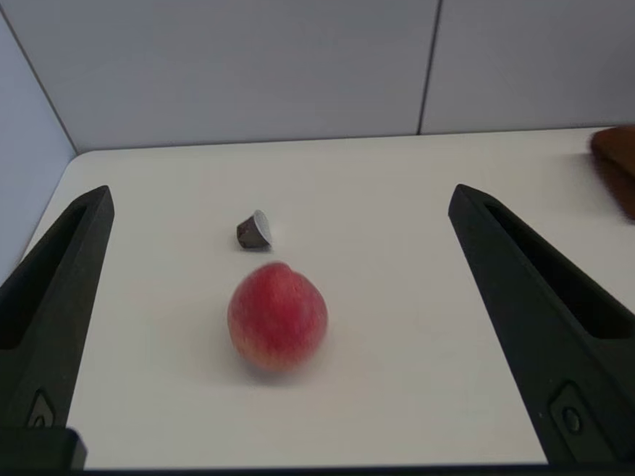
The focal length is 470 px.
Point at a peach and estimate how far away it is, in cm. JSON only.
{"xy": [276, 314], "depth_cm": 31.8}
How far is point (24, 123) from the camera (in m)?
0.477
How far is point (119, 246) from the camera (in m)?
0.467
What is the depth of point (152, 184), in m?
0.521
